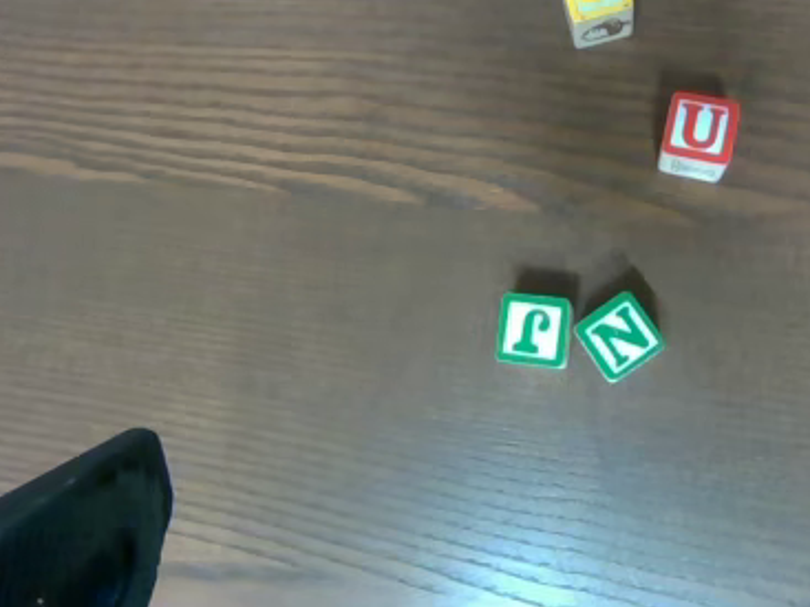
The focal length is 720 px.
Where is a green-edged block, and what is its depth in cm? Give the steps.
Pixel: (619, 336)
Edge pixels: (599, 307), (639, 366)
Apparent size = √((639 - 599)² + (366 - 307)²) = 71 px
Actual size ≈ 3.0 cm
Distance from the camera = focal length · actual size / apparent size = 720 · 3.0 / 71 = 30.4 cm
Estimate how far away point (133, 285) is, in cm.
38.0
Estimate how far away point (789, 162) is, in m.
0.343
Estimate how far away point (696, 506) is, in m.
0.318
